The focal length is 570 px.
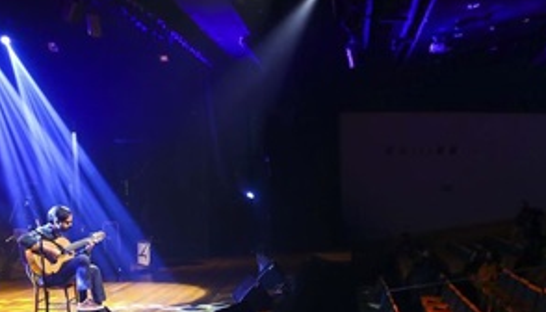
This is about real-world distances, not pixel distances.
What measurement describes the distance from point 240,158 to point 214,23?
111 inches

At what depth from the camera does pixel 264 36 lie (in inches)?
262

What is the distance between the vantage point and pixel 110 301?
19.1 ft

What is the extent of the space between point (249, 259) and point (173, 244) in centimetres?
108

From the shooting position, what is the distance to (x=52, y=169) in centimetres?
865

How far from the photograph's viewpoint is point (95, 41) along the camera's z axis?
644 centimetres

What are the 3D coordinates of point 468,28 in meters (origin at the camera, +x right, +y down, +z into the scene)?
(2.22, -1.42, 6.33)

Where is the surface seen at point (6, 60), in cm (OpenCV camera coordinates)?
(-313, -110, 782)

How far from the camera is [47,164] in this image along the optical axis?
8.70 meters

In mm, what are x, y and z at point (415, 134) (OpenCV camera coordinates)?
(2223, -325, 8702)

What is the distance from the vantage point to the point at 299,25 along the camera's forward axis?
21.2ft

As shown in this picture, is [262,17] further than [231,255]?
No

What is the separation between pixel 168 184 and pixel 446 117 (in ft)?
14.0

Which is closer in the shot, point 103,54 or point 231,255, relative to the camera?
point 103,54

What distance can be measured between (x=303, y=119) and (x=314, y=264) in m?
2.24

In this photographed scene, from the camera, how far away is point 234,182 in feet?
27.8

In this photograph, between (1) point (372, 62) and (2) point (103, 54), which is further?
(1) point (372, 62)

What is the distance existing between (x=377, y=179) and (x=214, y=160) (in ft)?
8.04

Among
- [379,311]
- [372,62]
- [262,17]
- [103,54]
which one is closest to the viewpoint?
[379,311]

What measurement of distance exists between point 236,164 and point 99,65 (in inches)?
85.6

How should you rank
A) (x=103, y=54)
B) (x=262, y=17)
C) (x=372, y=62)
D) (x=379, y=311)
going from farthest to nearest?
(x=372, y=62)
(x=103, y=54)
(x=262, y=17)
(x=379, y=311)

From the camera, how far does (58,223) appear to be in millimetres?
4801

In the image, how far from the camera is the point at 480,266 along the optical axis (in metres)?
6.27
